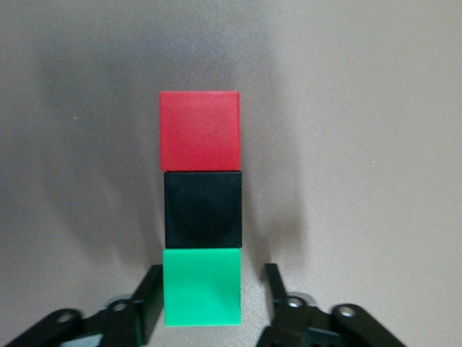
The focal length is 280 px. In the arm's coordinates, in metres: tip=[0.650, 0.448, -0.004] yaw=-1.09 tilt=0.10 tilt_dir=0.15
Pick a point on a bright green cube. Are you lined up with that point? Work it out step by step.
Bright green cube: pixel (201, 277)
Spot straight below the gripper: (214, 276)
Offset right in the image ≈ -0.004 m
Offset up in the image ≈ 0.016 m
Image right, in the arm's axes = (cos(yaw), sin(yaw)) = (cos(-1.09), sin(-1.09)) = (0.462, -0.887)
Image up, in the arm's axes = (-sin(yaw), cos(yaw)) = (0.887, 0.462)
Move = offset right × image right + offset up × image up = -0.004 × (0.462, -0.887) + 0.016 × (0.887, 0.462) = (0.012, 0.011) m
Target = tip + move = (0.650, 0.448) + (0.012, 0.011) = (0.662, 0.459) m
Length of the move = √(0.012² + 0.011²) = 0.016 m
Lined up (within 0.02 m)? 0.016 < 0.02, so yes
